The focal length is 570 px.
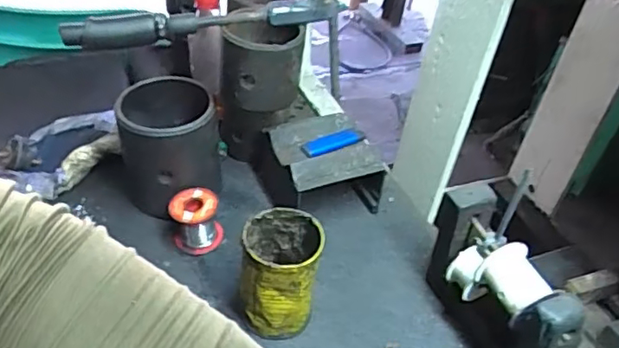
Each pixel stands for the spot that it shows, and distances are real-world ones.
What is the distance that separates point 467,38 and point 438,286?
36.7 cm

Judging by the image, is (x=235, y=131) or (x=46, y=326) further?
(x=235, y=131)

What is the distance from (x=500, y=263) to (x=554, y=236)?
69.4cm

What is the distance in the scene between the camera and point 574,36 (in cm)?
101.7

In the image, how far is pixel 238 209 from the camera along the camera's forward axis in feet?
2.319

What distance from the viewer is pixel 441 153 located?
876 mm

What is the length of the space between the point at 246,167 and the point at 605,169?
1702 millimetres

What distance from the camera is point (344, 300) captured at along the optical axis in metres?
0.623

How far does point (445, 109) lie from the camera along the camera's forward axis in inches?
33.89

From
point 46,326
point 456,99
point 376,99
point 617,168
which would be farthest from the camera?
point 376,99

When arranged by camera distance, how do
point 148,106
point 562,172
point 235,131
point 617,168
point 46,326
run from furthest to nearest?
point 617,168, point 562,172, point 235,131, point 148,106, point 46,326

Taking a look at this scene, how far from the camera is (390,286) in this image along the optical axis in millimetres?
645

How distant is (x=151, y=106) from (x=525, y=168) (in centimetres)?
76.9

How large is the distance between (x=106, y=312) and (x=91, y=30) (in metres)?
0.386

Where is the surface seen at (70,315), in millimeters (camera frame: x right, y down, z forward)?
(-93, 55, 223)

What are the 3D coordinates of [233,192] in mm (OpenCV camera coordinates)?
(-99, 24, 743)

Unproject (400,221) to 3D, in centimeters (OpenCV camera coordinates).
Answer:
(11.5, 6.0, 72.9)

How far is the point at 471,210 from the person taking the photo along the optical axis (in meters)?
0.556

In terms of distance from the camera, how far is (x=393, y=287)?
0.641 meters

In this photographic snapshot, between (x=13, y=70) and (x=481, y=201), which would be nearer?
(x=481, y=201)

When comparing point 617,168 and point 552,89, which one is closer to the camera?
point 552,89

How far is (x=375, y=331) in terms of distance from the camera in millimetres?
597

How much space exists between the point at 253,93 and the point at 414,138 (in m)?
0.402
